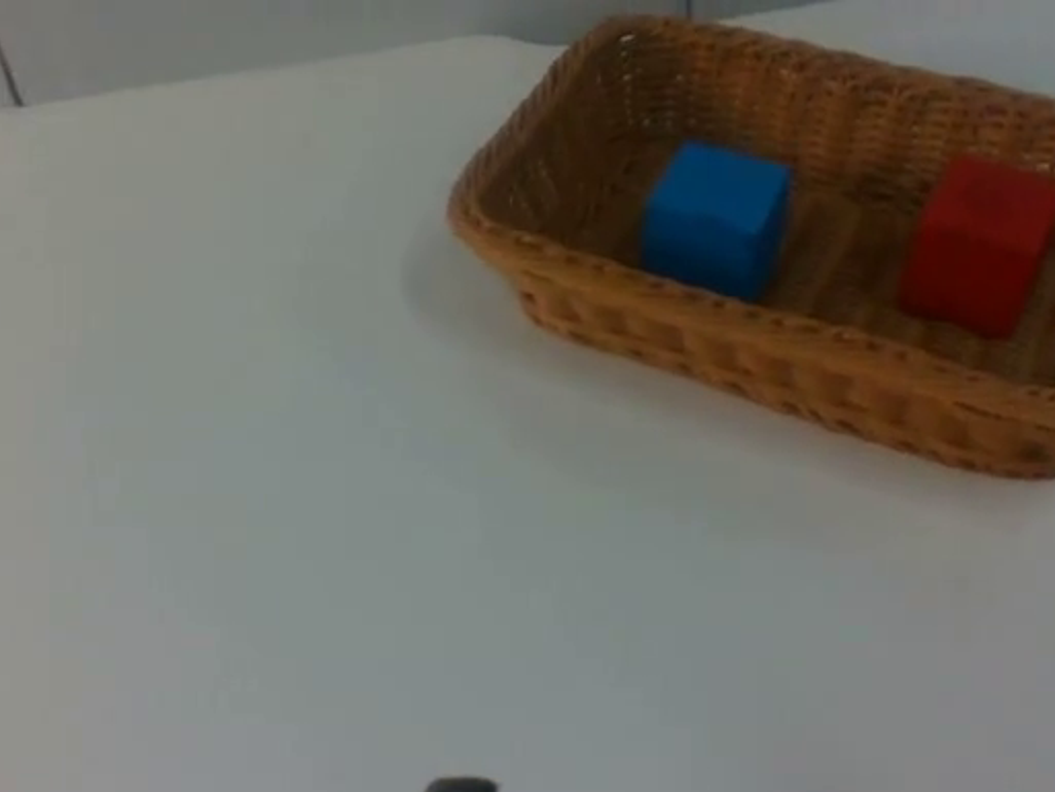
- gripper aperture needed for the red cube seen at x=979, y=245? (in centimetres)
= 4.8
- What is the longest dimension of the red cube seen at x=979, y=245? (in centimetres)
= 6.8
- What's the distance from my viewpoint to the blue cube seen at x=716, y=219? (in centimetres)
= 52.6
